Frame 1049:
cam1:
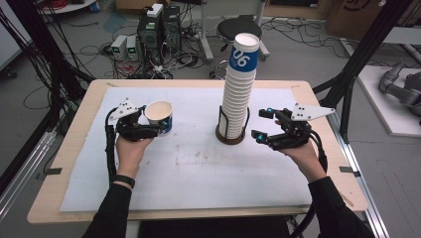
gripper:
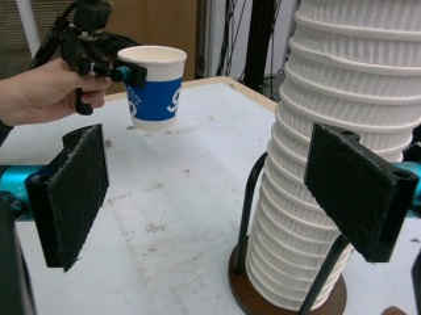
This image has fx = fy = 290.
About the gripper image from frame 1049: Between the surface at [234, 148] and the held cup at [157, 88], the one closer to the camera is the held cup at [157, 88].
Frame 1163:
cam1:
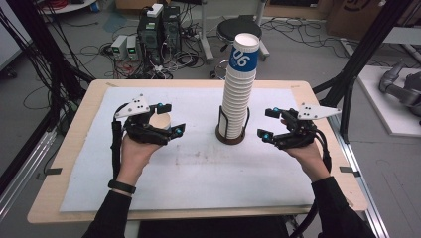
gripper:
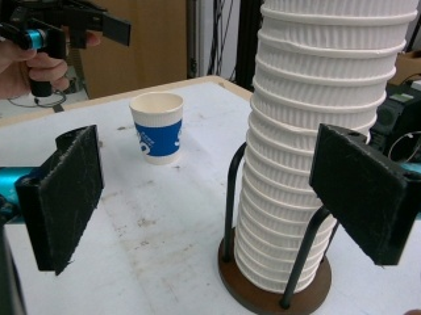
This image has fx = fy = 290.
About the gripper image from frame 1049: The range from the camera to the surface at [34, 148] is 44.7 cm.
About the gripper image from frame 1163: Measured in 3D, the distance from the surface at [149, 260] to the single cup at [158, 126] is 17.8 cm.
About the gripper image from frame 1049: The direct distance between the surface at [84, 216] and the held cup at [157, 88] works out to 26.2 cm.
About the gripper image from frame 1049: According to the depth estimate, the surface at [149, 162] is 43.4 cm from the camera.
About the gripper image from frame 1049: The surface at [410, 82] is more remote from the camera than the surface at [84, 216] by 5.6 cm.
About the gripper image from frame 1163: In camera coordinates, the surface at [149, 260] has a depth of 29.1 cm.
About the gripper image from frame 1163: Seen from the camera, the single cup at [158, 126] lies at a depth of 38.8 cm.
